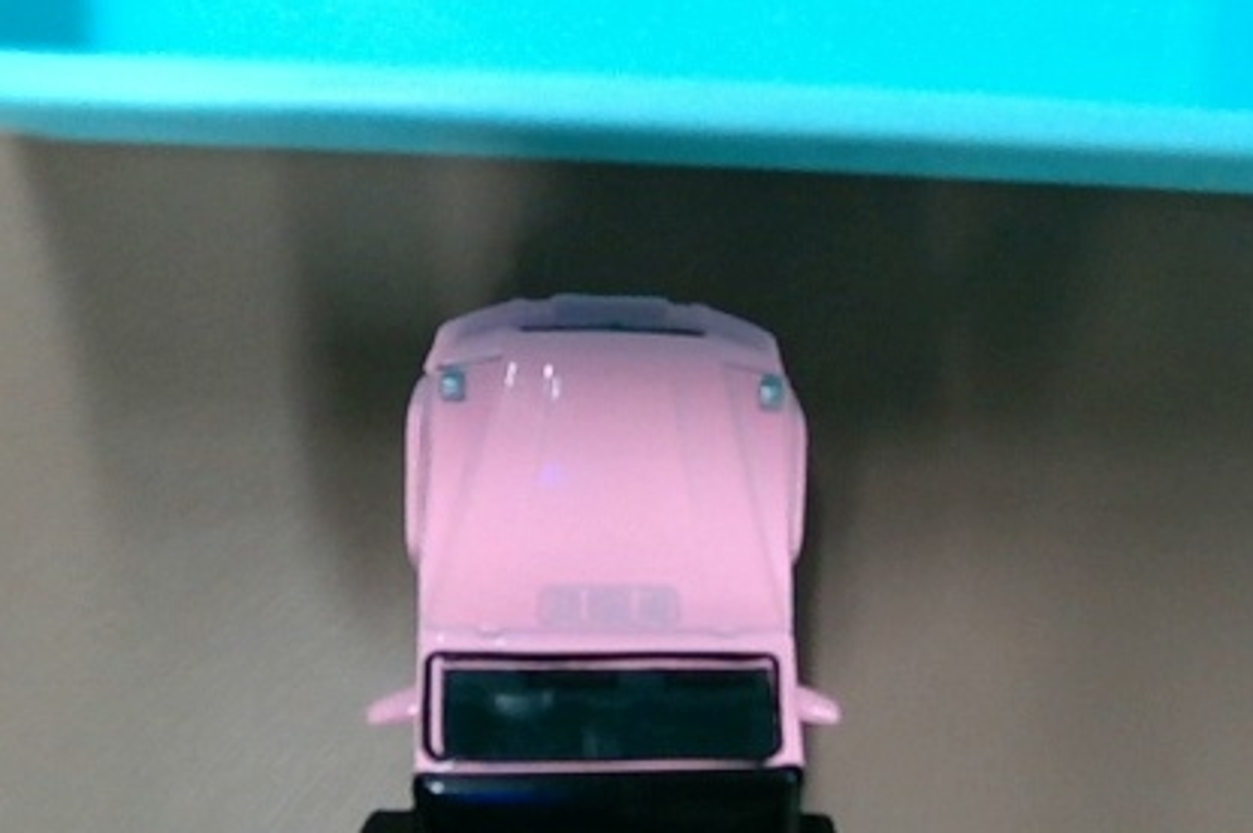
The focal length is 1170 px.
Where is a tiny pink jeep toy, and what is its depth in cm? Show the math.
Location: (605, 445)
Opposite edges: (602, 297), (602, 768)
Size in the image = 768 − 297 = 471 px
True size ≈ 6.2 cm
Distance = focal length × true size / size in the image = 1170 × 6.2 / 471 = 15.4 cm
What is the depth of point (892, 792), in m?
0.21
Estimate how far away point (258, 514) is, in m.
0.19
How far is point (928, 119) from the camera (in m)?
0.10
